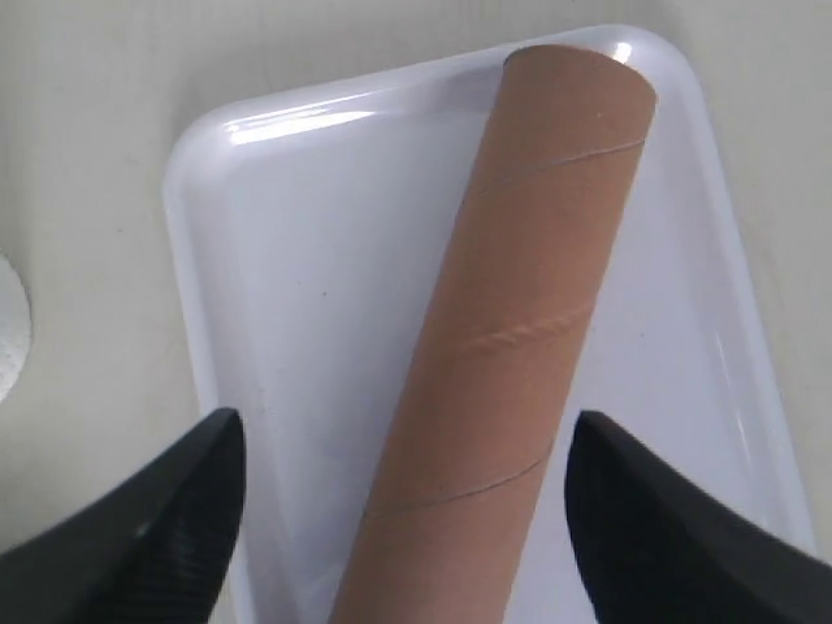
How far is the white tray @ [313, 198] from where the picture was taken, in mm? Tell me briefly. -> Close to 238 mm.
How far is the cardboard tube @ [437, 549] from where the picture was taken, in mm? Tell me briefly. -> Close to 180 mm.
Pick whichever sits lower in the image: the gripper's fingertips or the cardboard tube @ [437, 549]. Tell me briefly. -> The cardboard tube @ [437, 549] is lower in the image.
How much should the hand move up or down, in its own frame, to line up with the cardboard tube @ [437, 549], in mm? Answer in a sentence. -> Move 60 mm down.
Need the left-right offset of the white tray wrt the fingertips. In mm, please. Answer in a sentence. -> I'd say 35 mm left.
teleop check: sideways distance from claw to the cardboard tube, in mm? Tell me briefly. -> 7 mm right, approximately.
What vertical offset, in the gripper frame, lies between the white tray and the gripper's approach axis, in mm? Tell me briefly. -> Roughly 19 mm up.
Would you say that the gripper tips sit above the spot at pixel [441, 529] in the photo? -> Yes.
